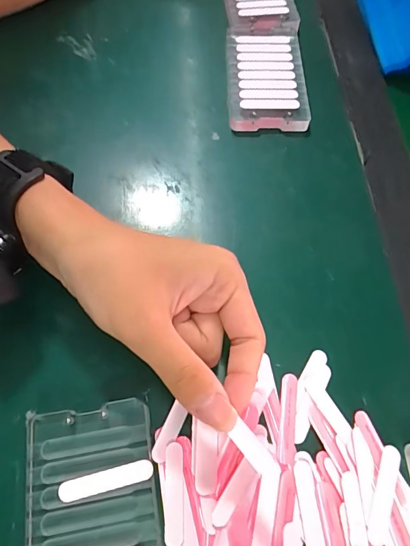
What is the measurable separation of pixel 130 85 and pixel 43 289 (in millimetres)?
216

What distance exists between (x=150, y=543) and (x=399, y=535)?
13.3cm

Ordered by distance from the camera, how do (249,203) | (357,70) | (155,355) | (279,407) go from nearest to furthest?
1. (155,355)
2. (279,407)
3. (249,203)
4. (357,70)

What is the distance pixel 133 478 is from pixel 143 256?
0.404ft

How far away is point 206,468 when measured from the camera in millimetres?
226

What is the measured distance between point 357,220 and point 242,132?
0.122m

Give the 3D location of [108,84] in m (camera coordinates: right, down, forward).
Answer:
(-0.090, -0.175, 0.353)

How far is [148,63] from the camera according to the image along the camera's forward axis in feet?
1.216

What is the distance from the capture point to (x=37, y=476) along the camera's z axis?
0.217 meters

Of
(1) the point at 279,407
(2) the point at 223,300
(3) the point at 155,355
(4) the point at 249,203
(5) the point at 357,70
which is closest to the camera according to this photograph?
(3) the point at 155,355

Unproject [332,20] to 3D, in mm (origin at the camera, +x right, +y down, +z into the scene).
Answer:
(132, -262, 390)

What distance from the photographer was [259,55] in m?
0.353

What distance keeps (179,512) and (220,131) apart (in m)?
0.280

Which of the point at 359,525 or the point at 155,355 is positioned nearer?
the point at 155,355

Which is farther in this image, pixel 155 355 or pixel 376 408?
pixel 376 408

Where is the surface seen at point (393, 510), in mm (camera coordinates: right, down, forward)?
(104, 130, 216)

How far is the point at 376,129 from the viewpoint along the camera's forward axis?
33.5 centimetres

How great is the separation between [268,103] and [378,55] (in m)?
0.136

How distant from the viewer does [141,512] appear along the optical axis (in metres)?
0.211

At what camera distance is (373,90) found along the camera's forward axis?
1.178ft

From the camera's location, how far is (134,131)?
33.7 centimetres

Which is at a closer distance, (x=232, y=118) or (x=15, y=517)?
(x=15, y=517)

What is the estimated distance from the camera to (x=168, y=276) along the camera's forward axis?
0.640ft
